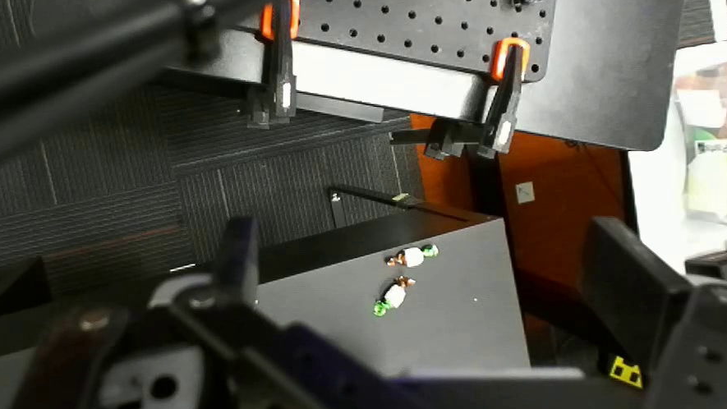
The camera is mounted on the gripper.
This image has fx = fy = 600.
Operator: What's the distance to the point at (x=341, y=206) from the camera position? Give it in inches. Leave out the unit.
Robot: 60
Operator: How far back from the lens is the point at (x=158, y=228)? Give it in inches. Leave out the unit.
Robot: 54
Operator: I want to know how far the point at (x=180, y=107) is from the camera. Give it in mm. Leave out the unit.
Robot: 1363
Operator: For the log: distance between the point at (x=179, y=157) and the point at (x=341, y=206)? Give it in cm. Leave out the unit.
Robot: 42
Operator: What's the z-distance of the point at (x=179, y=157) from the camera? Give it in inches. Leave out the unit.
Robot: 54
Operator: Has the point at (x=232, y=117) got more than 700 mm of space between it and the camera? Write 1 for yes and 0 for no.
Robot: 1
